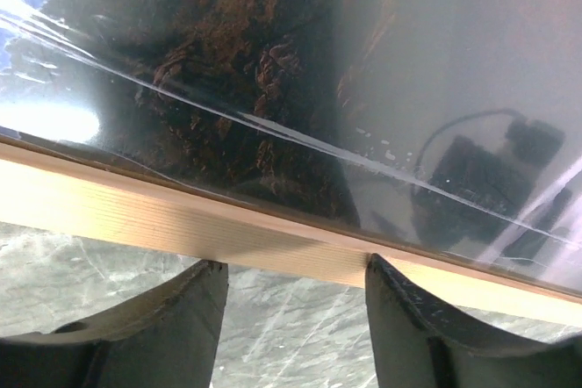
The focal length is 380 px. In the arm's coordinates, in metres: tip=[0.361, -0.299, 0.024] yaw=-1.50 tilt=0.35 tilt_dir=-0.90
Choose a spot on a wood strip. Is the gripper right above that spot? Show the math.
Wood strip: pixel (11, 184)
Spot straight below the gripper: (296, 257)
Gap right in the image ≈ -0.075 m
Gap up in the image ≈ 0.052 m
Image right, in the arm's axes = (cos(yaw), sin(yaw)) = (cos(-1.50), sin(-1.50)) = (0.071, -0.997)
Image up, in the arm's axes = (-sin(yaw), cos(yaw)) = (0.997, 0.071)
Move = gap right * image right + gap up * image up = -0.075 * (0.071, -0.997) + 0.052 * (0.997, 0.071) = (0.047, 0.078) m
Goal = tip + move = (0.361, -0.299) + (0.047, 0.078) = (0.408, -0.221) m
Length of the move = sqrt(0.047^2 + 0.078^2) = 0.091 m
Lined up (within 0.02 m)? 0.091 >= 0.02, so no
